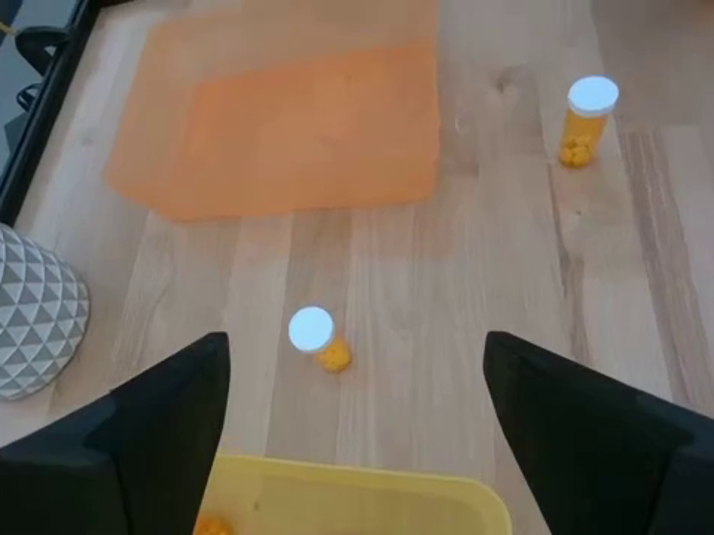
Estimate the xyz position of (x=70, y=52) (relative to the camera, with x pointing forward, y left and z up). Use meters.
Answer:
(0.538, 0.337, 0.254)

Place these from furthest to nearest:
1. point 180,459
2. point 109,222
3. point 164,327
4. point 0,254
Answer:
1. point 109,222
2. point 164,327
3. point 0,254
4. point 180,459

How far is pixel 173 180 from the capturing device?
0.35 m

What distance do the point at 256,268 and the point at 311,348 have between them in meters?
0.12

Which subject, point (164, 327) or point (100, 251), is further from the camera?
point (100, 251)

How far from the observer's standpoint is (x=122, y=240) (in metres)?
0.41

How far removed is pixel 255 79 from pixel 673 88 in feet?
1.12

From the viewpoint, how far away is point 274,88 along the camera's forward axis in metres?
0.45

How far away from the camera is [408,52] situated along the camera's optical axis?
1.411ft

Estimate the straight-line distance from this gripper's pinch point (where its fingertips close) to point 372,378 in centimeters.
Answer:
21.0

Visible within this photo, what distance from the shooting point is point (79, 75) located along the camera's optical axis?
1.754 feet

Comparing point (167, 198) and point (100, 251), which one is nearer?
point (167, 198)

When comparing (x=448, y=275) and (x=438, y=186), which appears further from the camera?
(x=438, y=186)

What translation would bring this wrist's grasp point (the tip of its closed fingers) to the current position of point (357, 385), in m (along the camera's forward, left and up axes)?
(0.203, 0.001, -0.057)

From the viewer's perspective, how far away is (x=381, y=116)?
406mm

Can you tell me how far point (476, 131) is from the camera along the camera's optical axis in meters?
0.38

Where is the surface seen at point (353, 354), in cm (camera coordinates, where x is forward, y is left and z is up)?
(32.3, 0.3, -5.8)

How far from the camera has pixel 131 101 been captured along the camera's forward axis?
384mm

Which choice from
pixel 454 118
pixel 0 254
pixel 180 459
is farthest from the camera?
pixel 454 118

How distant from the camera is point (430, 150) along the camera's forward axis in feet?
1.03

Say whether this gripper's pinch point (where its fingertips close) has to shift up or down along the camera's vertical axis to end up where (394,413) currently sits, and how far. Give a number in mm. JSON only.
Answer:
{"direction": "down", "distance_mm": 71}

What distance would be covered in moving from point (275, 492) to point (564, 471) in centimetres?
25.3

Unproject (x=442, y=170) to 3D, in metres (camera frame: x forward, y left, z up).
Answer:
(0.371, -0.064, 0.074)

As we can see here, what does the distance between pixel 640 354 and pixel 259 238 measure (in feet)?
0.88

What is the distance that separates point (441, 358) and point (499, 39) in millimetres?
278

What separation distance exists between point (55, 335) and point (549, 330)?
351mm

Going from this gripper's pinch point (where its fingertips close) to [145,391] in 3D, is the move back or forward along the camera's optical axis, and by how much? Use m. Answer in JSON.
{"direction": "back", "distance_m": 0.037}
